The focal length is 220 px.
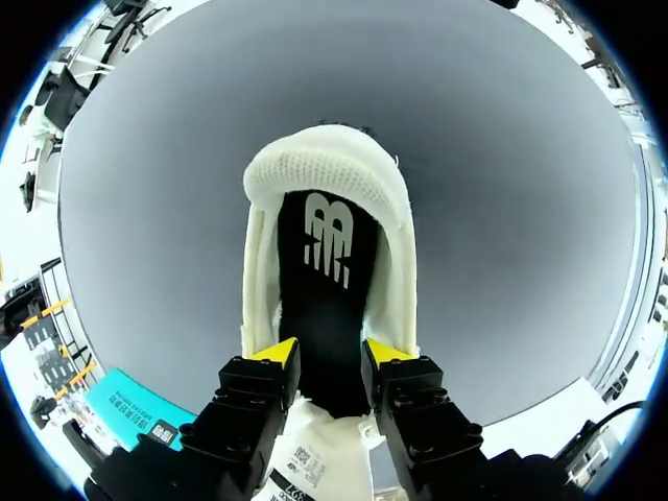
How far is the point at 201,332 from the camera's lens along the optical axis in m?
0.211

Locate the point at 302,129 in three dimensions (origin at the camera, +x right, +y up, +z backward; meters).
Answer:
(-0.024, 0.100, -0.153)

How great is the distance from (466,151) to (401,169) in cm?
6.2

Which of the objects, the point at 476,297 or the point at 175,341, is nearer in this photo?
the point at 476,297

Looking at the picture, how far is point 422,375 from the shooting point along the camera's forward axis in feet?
0.235

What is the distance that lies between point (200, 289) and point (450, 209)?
24.4 cm

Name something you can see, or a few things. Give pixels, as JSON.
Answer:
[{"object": "black insole", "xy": [329, 271]}, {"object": "white shoe", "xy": [386, 271]}]

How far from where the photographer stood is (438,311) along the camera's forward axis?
0.177 meters

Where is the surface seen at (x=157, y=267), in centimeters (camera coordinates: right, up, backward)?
(-20.5, -1.4, -19.9)

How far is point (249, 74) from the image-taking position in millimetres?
142

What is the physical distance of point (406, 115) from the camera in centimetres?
14.2

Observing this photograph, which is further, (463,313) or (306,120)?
(463,313)

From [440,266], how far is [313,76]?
19.4 centimetres

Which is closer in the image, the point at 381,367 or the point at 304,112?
the point at 381,367

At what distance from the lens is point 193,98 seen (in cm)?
15.0

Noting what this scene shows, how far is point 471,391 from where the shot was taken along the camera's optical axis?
0.652 ft

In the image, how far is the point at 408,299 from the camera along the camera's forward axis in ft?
0.312

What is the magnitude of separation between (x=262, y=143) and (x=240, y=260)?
0.103 m
